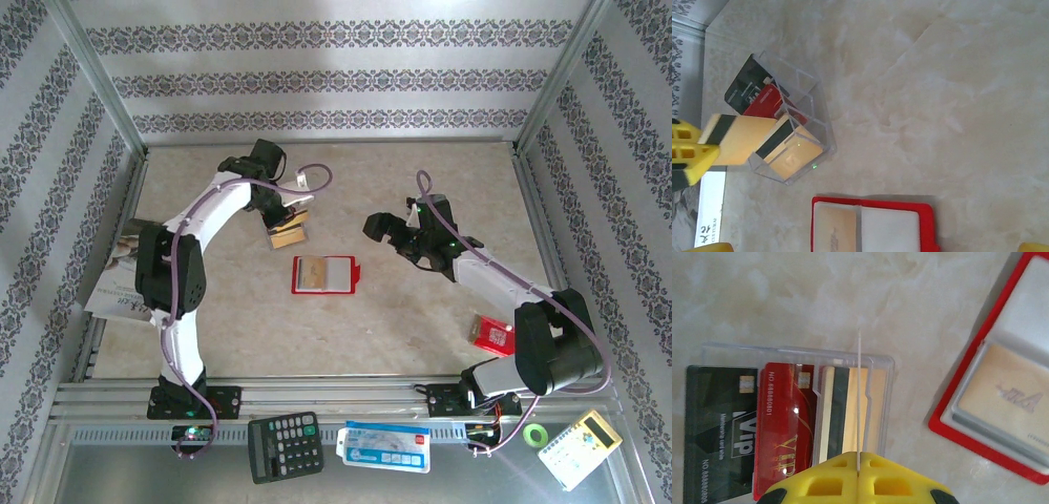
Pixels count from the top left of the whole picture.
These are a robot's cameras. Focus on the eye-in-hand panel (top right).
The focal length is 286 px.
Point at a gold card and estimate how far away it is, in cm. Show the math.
Location: (752, 137)
Endpoints: (700, 138), (762, 142)
Span in the image = sqrt((762 - 700)^2 + (142 - 138)^2) = 62 px
Actual span ≈ 5.6 cm
Depth = focal length * actual span / span in the image = 286 * 5.6 / 62 = 25.8 cm
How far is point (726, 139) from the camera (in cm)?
25.9
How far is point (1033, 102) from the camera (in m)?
0.175
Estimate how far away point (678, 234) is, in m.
0.571
